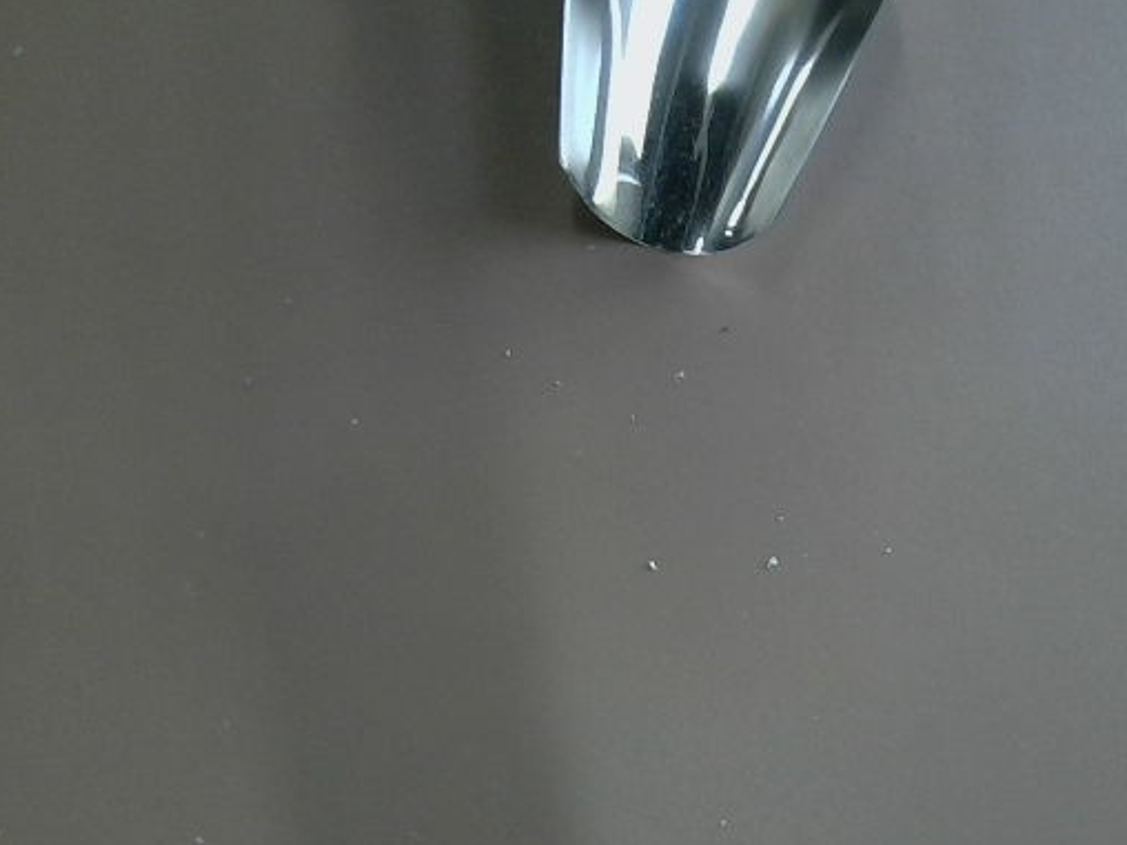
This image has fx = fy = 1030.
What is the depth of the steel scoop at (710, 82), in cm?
31.3
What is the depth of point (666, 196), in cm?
31.9
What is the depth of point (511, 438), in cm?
33.3
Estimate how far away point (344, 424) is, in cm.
33.1
